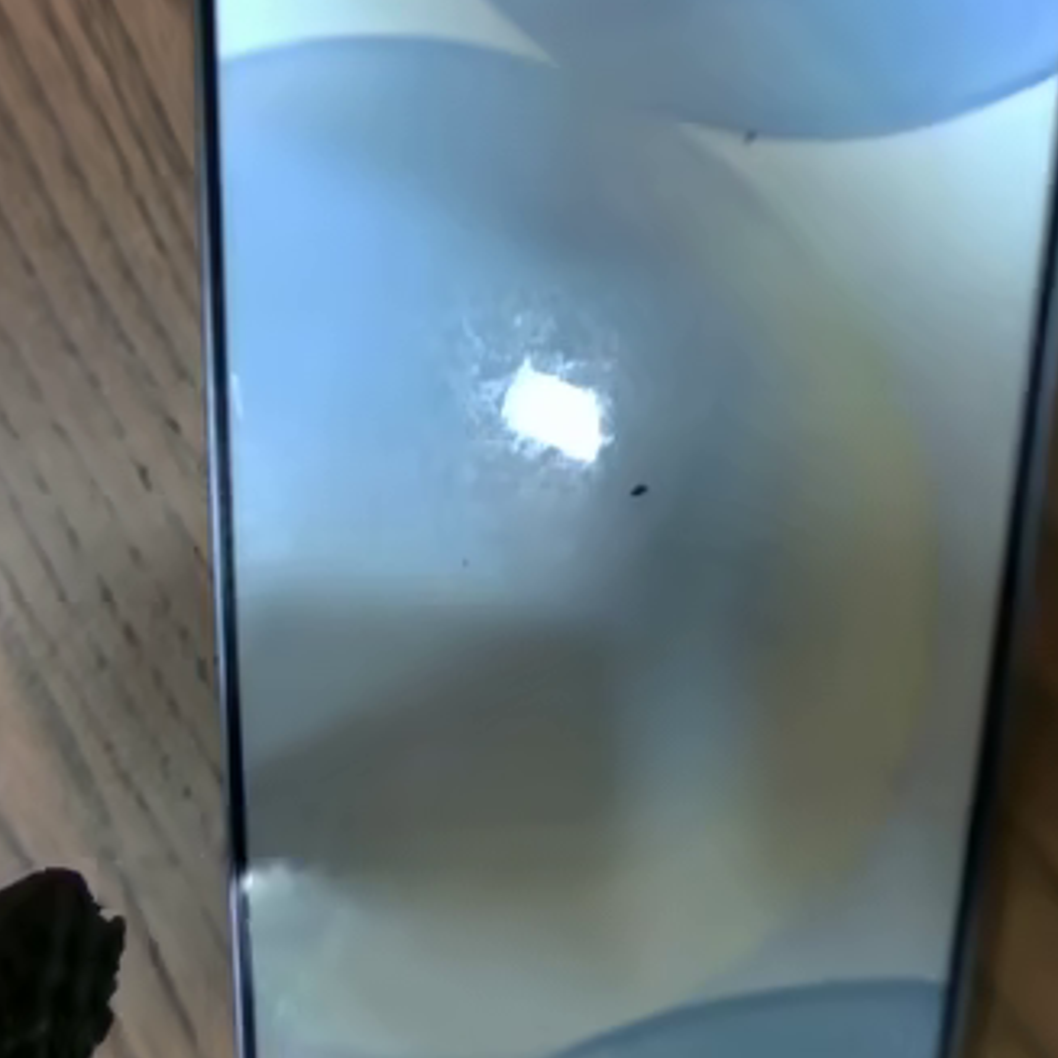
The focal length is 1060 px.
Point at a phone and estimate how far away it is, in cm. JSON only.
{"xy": [639, 218], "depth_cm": 9.2}
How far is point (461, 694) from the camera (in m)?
0.102
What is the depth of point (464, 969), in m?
0.109
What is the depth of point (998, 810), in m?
0.113
